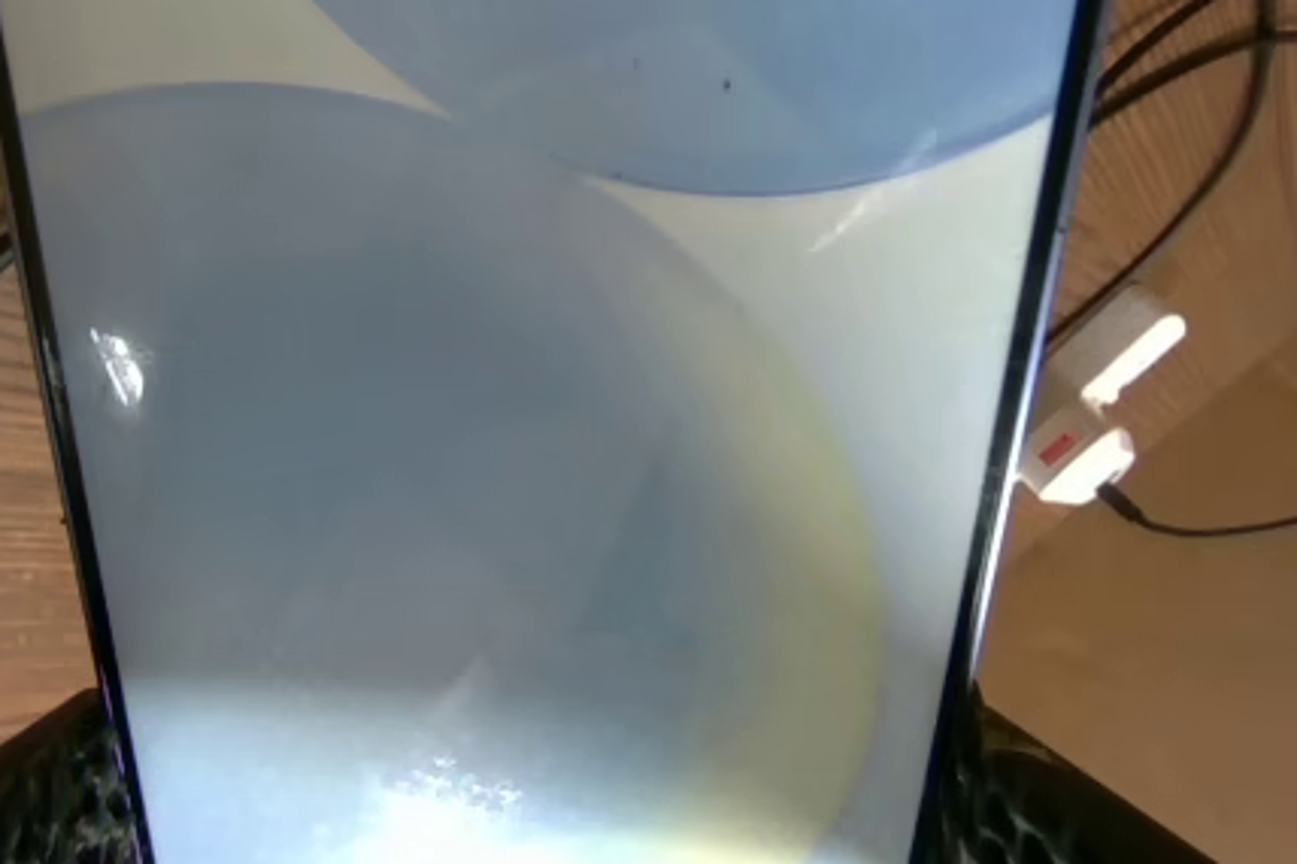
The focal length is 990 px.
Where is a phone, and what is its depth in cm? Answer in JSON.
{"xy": [537, 159], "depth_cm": 6.9}
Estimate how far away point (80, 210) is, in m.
0.070
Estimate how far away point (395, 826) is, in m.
0.090
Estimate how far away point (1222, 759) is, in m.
0.761
